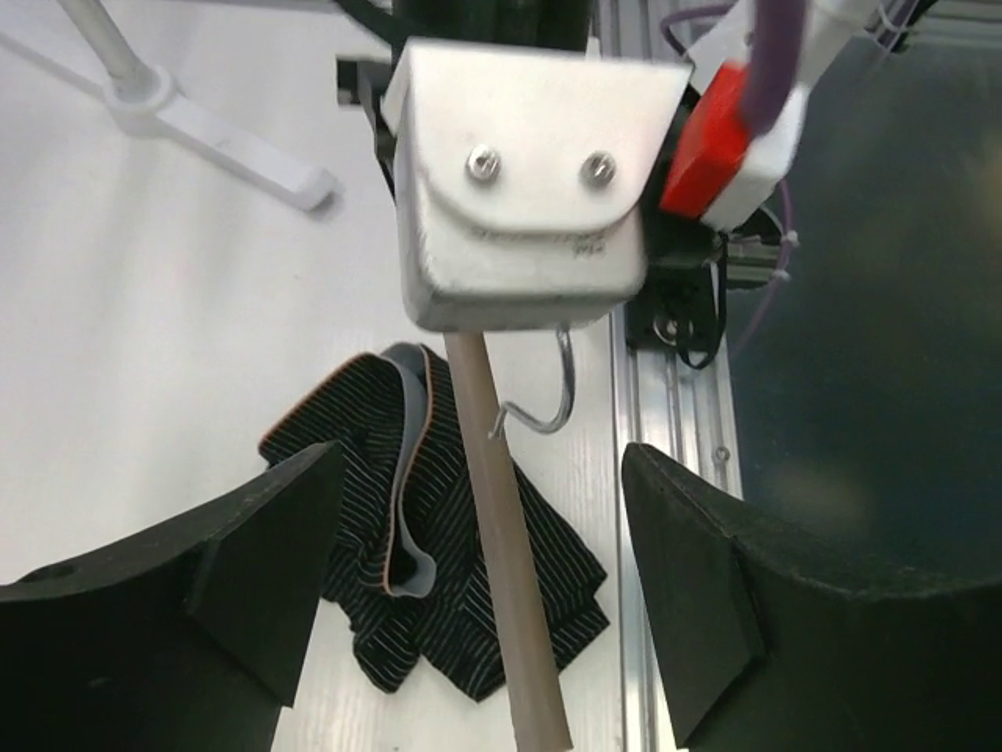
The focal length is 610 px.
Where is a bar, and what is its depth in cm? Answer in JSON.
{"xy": [482, 486], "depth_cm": 20.3}
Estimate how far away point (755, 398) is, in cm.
45.2
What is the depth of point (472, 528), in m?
0.39
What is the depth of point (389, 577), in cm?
33.2
